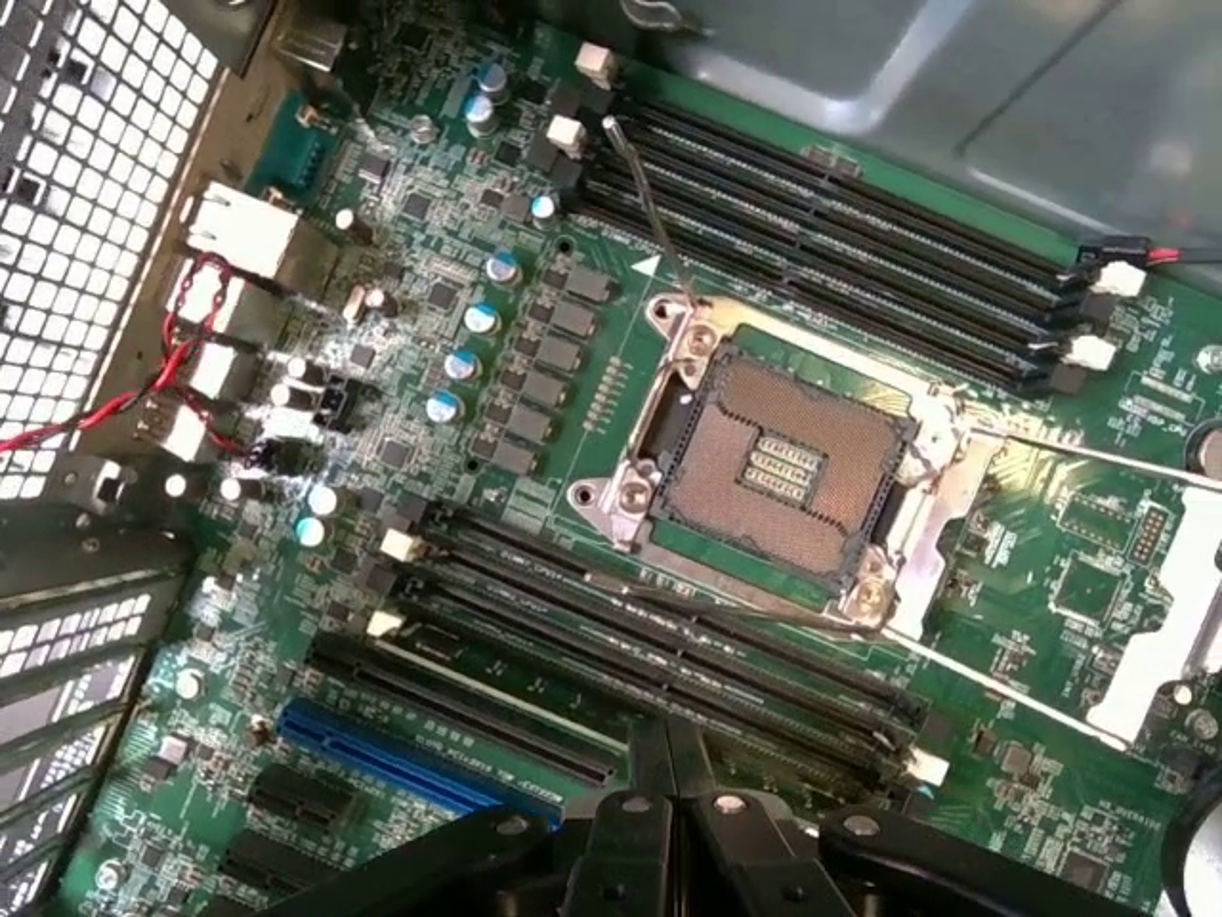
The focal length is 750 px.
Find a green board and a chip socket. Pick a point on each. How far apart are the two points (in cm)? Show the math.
Green board: pixel (1054, 554), depth ≈ 20.8 cm
Chip socket: pixel (783, 469), depth ≈ 20.9 cm
Offset in the image plane ≈ 8.0 cm
Depth offset = 20.9 - 20.8 = 0.1 cm
Distance = √(offset in the image plane² + depth offset²) = √(8.0² + 0.1²) = 8.0 cm
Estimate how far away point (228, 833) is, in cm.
21.2
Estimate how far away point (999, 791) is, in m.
0.207
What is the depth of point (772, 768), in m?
0.206
